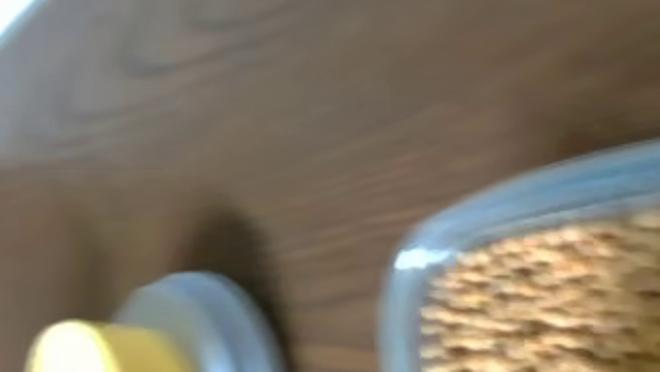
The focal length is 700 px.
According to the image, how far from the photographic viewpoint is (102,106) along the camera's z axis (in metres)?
0.555

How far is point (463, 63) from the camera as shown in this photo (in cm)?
29.3

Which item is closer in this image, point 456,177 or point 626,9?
point 626,9

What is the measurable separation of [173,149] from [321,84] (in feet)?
0.490

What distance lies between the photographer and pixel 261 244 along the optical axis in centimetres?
40.2

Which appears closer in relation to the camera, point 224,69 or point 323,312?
point 323,312

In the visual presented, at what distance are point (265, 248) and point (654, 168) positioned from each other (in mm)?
266

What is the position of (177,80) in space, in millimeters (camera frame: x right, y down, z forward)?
(-95, -67, 474)

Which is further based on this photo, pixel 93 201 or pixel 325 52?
pixel 93 201

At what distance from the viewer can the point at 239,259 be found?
0.418m

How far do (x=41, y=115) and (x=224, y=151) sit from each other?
28.2cm

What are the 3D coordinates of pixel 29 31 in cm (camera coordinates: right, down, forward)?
(-25.8, -13.5, 66.6)

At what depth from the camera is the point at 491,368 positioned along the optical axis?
20.4 centimetres

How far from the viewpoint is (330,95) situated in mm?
358

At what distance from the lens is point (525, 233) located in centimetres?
20.1

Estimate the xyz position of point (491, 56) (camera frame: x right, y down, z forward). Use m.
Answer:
(0.067, -0.053, 0.282)

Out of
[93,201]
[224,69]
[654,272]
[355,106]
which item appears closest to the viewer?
[654,272]

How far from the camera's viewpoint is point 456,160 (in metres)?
0.295

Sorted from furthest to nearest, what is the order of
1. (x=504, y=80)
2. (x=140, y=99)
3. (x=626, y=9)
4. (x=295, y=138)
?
(x=140, y=99)
(x=295, y=138)
(x=504, y=80)
(x=626, y=9)

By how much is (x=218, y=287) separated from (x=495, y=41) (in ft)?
0.688

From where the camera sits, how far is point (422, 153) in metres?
0.310

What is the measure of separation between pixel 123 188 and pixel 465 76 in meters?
0.313
